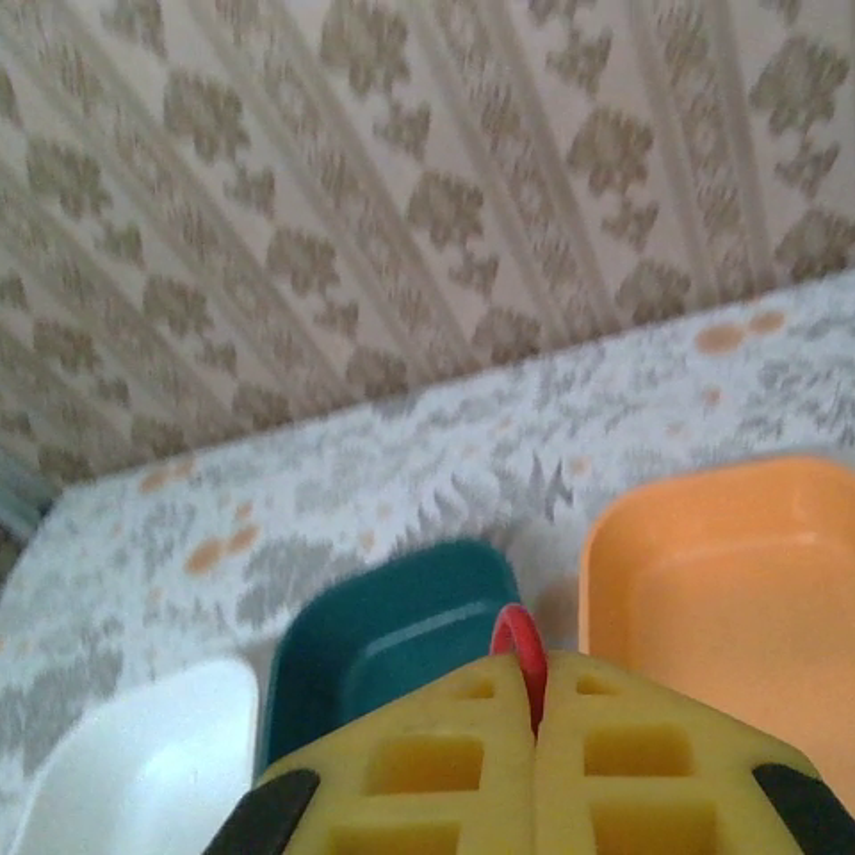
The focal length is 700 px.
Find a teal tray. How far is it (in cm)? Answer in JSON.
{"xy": [407, 622], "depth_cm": 48.0}
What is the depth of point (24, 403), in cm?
74.6
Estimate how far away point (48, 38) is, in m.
0.491
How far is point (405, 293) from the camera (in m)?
0.631
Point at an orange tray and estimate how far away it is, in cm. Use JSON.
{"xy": [752, 586], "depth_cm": 41.5}
